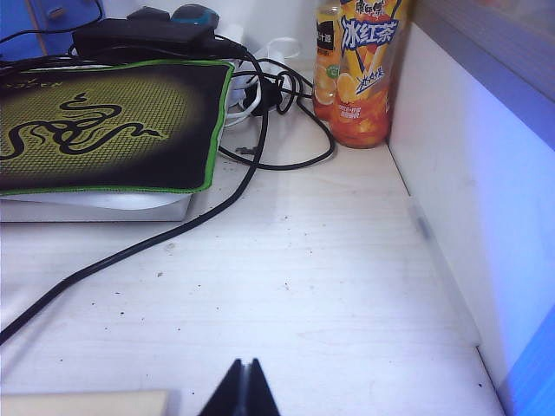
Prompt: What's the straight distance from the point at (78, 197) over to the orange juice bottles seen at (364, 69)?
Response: 0.280 m

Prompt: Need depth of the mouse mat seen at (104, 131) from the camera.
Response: 0.333 m

